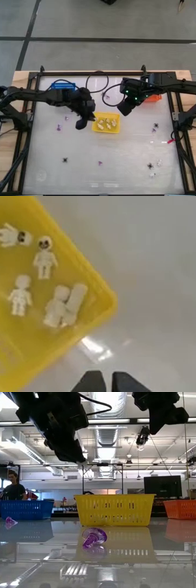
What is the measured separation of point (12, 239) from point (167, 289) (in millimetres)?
132

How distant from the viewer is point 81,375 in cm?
31.9

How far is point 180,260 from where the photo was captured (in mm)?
309

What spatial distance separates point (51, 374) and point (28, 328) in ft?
0.145

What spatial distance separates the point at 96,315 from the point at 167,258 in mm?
79

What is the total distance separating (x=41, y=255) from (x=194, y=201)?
0.417 ft

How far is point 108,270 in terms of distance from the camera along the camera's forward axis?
316 mm

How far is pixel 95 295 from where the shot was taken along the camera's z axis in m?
0.305

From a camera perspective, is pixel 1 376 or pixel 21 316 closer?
pixel 1 376

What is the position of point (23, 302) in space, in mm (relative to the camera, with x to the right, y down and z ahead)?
(-61, 7, 312)

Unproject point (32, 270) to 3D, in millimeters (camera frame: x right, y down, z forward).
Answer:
(-55, -20, 317)

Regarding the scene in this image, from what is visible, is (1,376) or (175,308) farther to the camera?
(175,308)

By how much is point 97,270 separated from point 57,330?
0.060m

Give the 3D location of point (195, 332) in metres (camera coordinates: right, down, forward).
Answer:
(0.078, 0.032, 0.307)

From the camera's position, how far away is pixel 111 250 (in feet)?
1.036

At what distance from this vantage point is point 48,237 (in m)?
0.309

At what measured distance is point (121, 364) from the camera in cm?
31.5

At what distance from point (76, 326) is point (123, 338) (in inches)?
1.60

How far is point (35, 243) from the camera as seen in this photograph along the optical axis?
0.316 m

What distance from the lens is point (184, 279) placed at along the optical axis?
1.012ft
